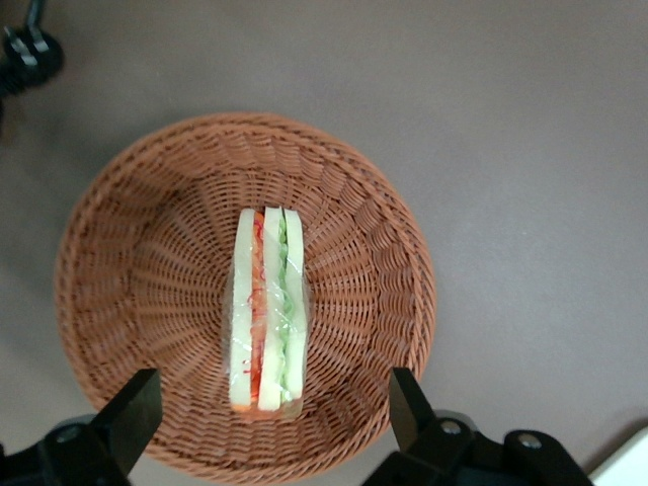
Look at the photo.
Query: Tell me the distance from the viewpoint to the basket @ (123, 294). Reply in plain English.
Result: Somewhere near 13 in.
Query: Where in the image can you see a sandwich?
Result: (265, 309)
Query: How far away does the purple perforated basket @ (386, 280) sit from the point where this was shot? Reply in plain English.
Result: The camera can't see the purple perforated basket from here.
Query: Can you tell how far the surface at (494, 400) is from the camera? Reply in plain English.
Result: I'd say 14 in.
Query: Estimate the true distance between the surface at (512, 457) and the surface at (574, 185). Reply in plain English.
Result: About 12 in.
